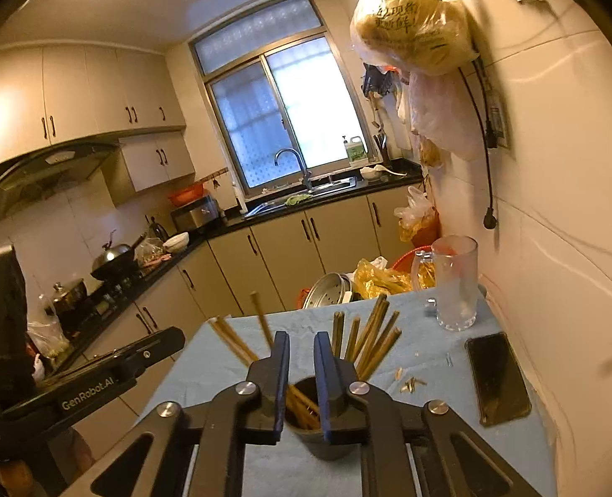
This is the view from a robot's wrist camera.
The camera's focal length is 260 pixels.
**Find out if the surface at x=351, y=293 is farther than 0.5 meters from the camera**
yes

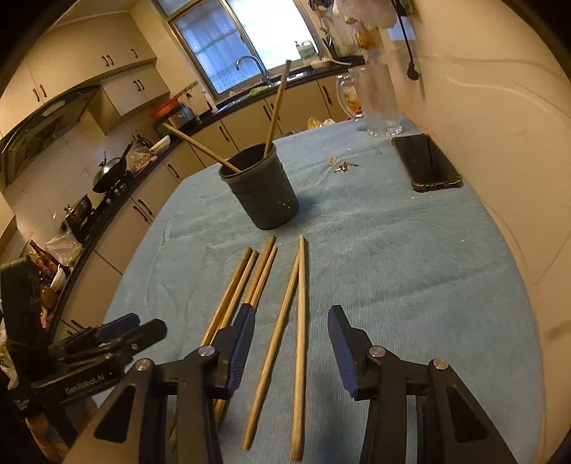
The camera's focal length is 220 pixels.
**Find out if the surface at x=261, y=116 is farther than 2 meters from the camera**
no

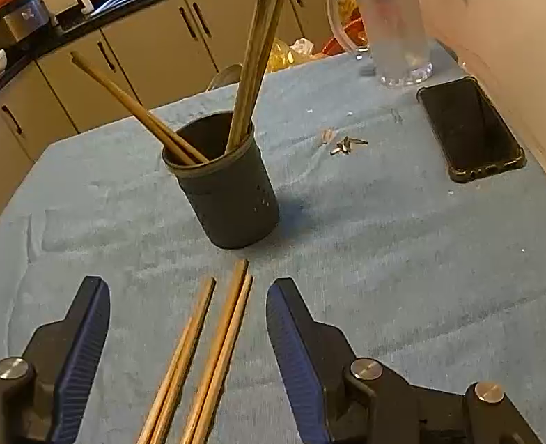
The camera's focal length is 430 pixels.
**Find out if the surface at x=47, y=175 is farther than 0.29 meters from the camera**
yes

